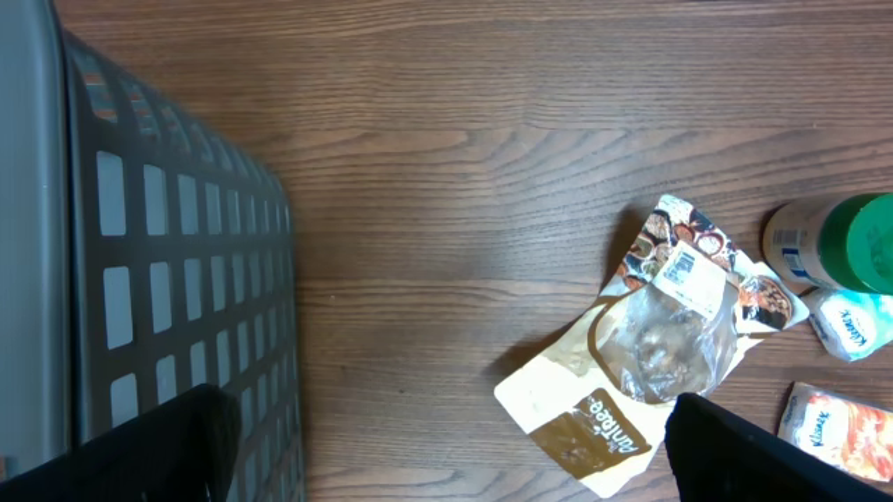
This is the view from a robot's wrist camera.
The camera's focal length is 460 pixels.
> Give the 3D coordinates of the white label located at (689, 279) relative to the camera origin, in inches, with the axis convention x right, y down, z forward.
(6.7, 0.7, 12.6)
> Estimate the offset from the camera to the green-lidded jar in inches, expressed along x right, y down, z forward.
(9.8, -0.6, 11.5)
